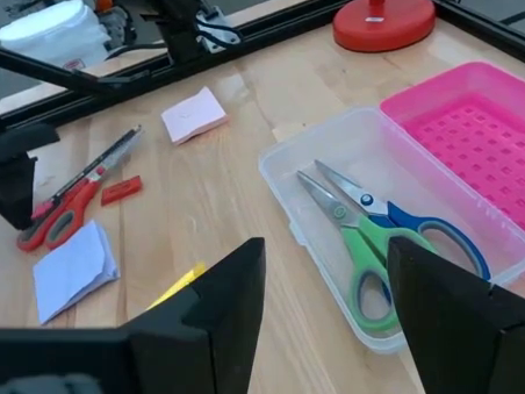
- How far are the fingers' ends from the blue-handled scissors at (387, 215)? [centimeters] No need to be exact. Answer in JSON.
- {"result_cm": 22}
